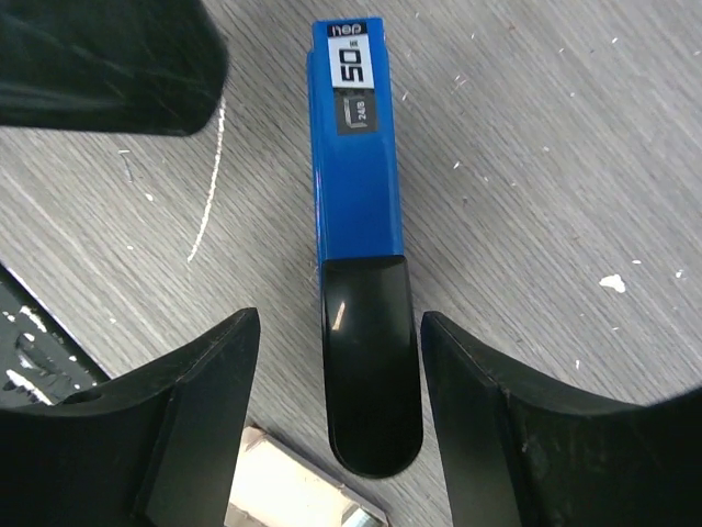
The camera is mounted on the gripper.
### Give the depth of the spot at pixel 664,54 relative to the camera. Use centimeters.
Around 17 centimeters

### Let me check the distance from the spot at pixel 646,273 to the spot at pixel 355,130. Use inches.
Around 5 inches

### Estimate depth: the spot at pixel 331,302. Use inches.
Around 5 inches

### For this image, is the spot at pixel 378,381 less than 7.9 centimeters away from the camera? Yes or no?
No

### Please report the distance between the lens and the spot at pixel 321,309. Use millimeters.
Around 125 millimeters

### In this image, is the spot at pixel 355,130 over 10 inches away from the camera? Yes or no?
No

